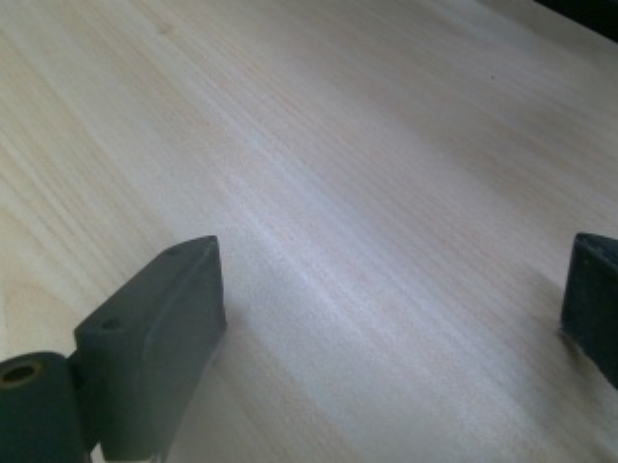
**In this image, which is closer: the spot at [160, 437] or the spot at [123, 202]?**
the spot at [160, 437]

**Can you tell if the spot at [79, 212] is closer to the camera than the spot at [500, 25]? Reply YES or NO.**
YES

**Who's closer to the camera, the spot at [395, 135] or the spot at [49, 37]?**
the spot at [395, 135]

